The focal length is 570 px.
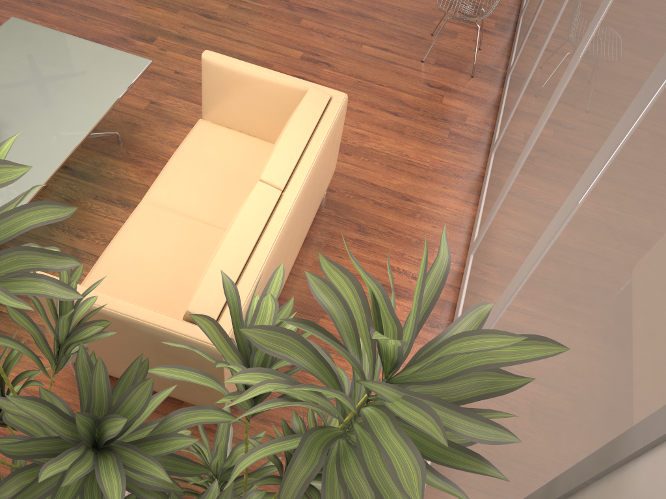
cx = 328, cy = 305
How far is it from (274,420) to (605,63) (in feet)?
6.95

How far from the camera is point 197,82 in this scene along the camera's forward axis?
14.2ft

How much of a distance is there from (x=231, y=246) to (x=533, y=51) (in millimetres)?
2697

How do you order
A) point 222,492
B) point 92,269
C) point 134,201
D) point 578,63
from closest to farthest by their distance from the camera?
point 222,492
point 578,63
point 92,269
point 134,201

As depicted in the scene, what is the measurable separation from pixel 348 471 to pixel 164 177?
2.40m

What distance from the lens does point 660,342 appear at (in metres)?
1.06

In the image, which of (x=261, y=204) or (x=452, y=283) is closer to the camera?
(x=261, y=204)

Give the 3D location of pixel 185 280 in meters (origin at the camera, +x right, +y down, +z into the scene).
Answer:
(-0.71, -0.12, 2.83)

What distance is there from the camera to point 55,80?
10.8ft

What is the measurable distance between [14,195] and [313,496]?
2.12 metres

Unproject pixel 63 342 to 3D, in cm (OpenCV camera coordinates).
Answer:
(-79, 11, 171)

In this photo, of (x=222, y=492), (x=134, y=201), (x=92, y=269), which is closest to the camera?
(x=222, y=492)

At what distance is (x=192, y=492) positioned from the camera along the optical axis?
7.18ft

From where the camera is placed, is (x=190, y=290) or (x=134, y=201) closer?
(x=190, y=290)

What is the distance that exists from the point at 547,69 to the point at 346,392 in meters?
2.52

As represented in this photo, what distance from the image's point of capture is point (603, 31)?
7.23 feet

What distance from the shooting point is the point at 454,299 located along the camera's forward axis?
352 centimetres

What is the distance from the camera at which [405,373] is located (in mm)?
1134

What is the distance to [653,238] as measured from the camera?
1.22 m

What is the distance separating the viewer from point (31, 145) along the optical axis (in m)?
2.99

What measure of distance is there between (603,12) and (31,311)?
10.0ft

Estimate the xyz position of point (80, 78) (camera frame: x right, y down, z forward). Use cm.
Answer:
(-144, -131, 333)
